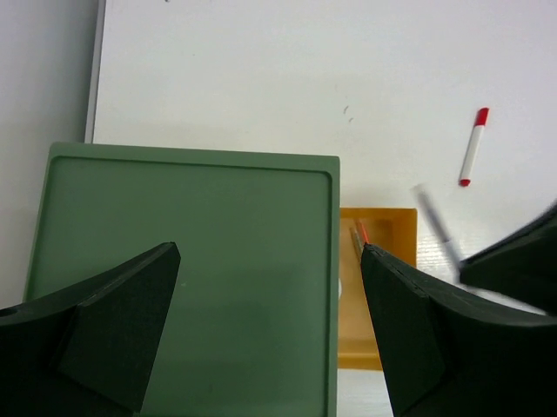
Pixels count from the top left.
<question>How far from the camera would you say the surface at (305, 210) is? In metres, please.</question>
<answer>0.232 m</answer>
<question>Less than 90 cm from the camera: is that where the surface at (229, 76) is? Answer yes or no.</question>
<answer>yes</answer>
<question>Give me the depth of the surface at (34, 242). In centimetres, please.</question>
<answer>21.8 cm</answer>
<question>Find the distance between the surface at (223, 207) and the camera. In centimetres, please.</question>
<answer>23.0 cm</answer>
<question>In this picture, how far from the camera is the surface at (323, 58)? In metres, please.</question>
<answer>0.499 m</answer>
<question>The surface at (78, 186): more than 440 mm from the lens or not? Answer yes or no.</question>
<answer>no</answer>
